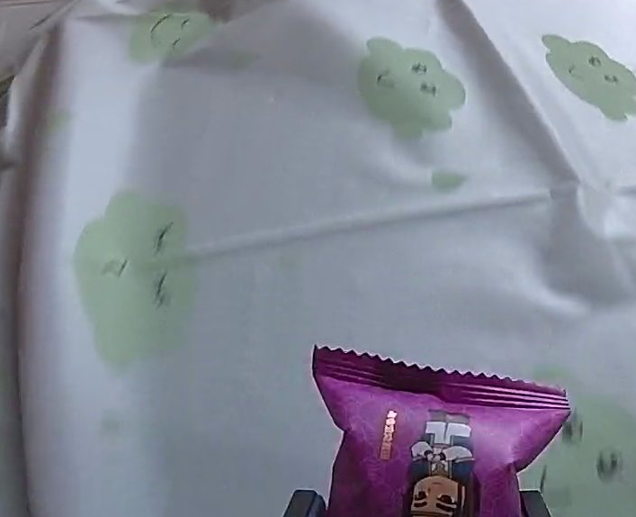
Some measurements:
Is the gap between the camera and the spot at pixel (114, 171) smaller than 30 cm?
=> Yes.
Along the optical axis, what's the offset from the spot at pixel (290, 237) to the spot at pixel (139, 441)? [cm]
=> About -3.8 cm.
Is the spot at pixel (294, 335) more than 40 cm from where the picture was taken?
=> No.
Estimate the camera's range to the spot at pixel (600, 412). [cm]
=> About 13.7 cm.
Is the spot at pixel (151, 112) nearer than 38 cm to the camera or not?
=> Yes.
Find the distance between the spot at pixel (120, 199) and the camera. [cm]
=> About 20.0 cm.
